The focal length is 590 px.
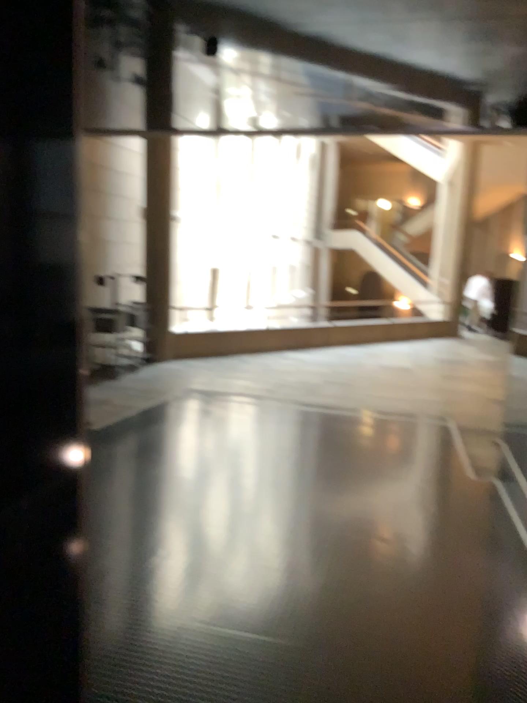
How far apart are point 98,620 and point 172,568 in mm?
600

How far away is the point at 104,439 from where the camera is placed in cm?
123

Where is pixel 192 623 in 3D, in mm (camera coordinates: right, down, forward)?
(-320, 1208, 2623)

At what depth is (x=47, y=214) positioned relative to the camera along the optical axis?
3.37 ft

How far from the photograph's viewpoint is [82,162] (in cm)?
110

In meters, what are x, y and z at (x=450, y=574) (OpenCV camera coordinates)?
(1.02, 1.24, 3.27)

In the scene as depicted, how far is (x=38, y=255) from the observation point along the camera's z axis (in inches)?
40.4

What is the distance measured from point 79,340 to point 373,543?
2919 mm

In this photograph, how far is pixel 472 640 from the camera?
265 centimetres

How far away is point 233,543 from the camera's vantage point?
3.50 meters

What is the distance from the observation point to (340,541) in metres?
3.62

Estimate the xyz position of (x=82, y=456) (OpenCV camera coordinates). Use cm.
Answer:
(-36, 21, 117)

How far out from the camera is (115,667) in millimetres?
2281

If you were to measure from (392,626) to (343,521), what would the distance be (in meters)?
1.20

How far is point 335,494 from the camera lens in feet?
14.3
